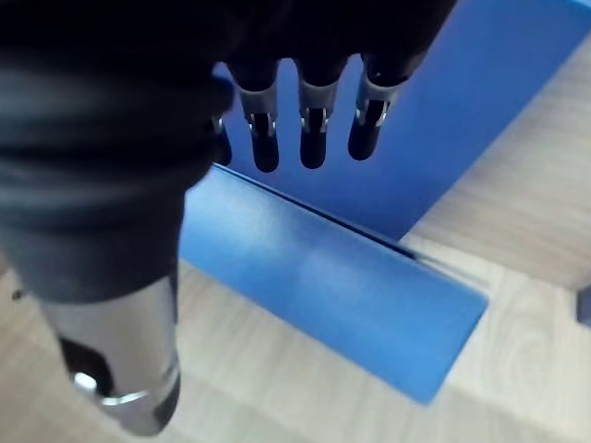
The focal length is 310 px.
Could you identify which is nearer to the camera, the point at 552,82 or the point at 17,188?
the point at 17,188

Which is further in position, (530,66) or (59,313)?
(530,66)

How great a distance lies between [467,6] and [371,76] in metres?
0.06

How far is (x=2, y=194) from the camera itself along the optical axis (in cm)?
3.3

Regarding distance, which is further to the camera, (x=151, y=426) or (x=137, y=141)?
(x=151, y=426)

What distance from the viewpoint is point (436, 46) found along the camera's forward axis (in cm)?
14.3

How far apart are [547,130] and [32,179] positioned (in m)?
0.25

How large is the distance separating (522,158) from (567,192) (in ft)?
0.14

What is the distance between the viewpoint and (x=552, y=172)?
21.7 centimetres

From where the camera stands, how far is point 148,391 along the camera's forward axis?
60 millimetres

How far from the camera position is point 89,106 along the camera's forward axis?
32mm

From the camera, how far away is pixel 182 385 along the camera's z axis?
27.2 cm

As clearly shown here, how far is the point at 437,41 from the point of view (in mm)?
141

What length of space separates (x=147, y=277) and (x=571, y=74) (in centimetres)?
22.9

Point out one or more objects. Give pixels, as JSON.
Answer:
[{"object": "blue folder", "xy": [329, 275]}]

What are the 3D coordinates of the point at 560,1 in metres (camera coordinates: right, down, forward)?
(0.094, -0.078, 0.115)

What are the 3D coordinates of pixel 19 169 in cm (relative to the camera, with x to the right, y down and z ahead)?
(-3.0, -0.6, 3.3)

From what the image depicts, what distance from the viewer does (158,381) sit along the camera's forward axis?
0.200 ft
